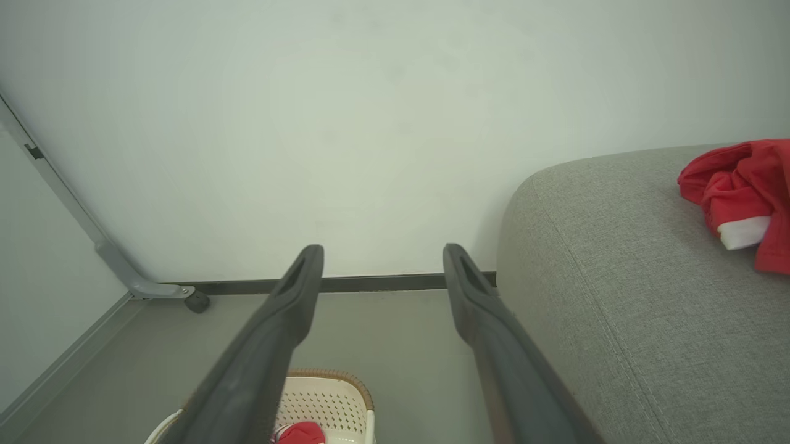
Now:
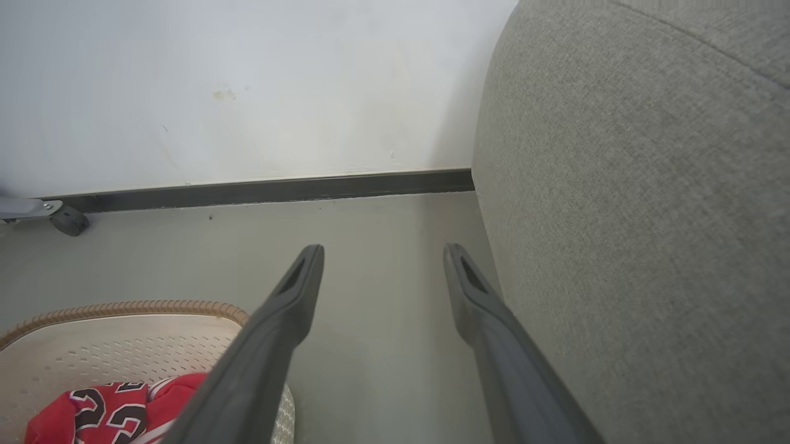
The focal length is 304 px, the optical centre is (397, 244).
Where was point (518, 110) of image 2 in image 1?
[516, 262]
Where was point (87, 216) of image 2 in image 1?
[209, 297]
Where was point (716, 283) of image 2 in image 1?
[574, 374]
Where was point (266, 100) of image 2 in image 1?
[353, 229]
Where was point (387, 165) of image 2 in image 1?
[434, 268]
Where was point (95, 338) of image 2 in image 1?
hidden
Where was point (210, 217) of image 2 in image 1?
hidden
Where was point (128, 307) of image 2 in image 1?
hidden
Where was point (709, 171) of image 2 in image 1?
[574, 330]
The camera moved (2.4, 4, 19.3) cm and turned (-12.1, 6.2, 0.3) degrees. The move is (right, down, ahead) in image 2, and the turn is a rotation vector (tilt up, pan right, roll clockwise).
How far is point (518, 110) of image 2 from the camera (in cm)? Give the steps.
In image 1: (516, 262)
Lens distortion: small
Without the rotation = (516, 262) rotated by (12.1, -6.2, -0.3) degrees = (480, 197)
Disparity in y = 197 − 110 = 87 px
Pixels from centre = 197 − 244 = -47 px
Depth = (focal length × move down − pixels from centre × move ahead) ÷ disparity = (304 × 4 − (-47) × 19.3) ÷ 87 = (1216 − (-907.1)) ÷ 87 = 2123.1 ÷ 87 = 24.4 cm
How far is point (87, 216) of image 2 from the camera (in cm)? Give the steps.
In image 1: (209, 297)
Lens distortion: too large to triangulate
Depth ≈ 61.1 cm
